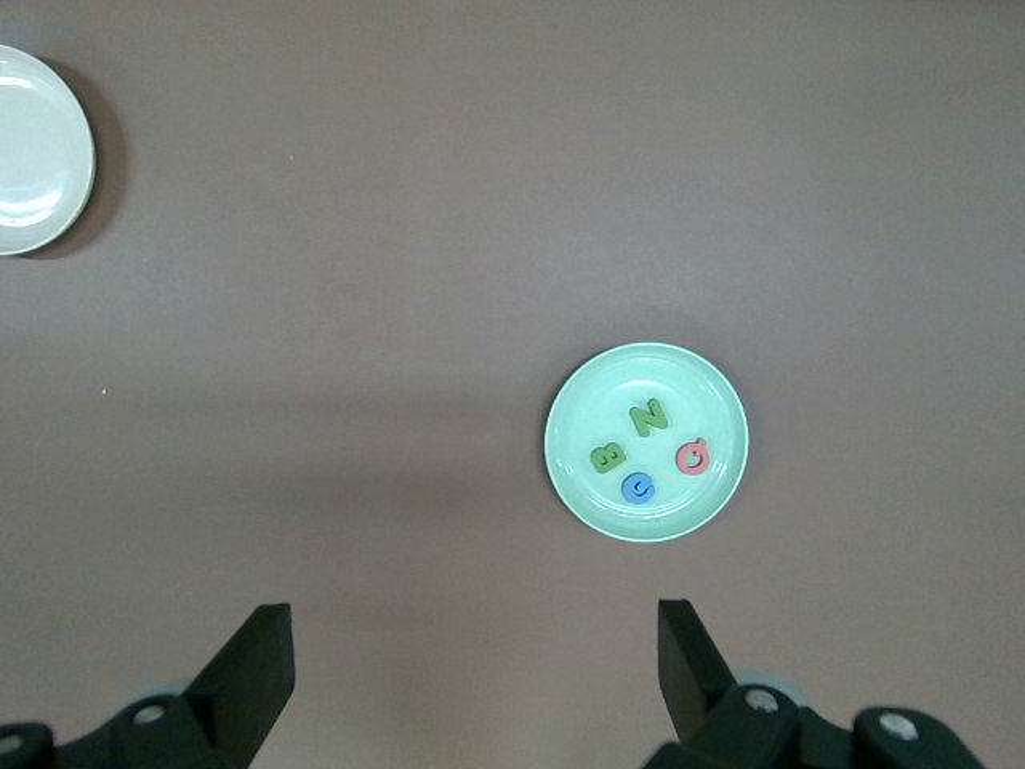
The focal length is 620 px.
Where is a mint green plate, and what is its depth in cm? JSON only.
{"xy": [646, 433], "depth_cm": 62.5}
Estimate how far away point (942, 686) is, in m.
0.64
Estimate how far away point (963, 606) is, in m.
0.64
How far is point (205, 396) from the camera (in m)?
0.64
